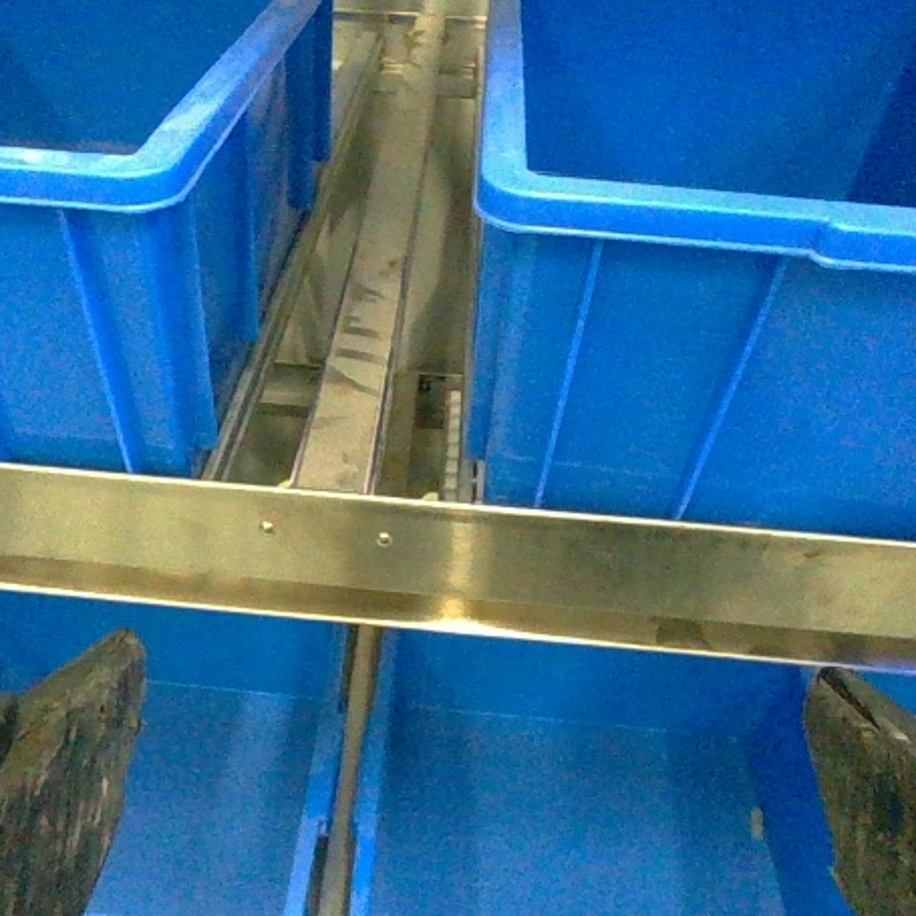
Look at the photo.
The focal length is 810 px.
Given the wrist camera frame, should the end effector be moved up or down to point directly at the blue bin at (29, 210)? Up.
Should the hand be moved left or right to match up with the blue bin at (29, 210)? Left.
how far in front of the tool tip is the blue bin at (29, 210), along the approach 22.8 cm.
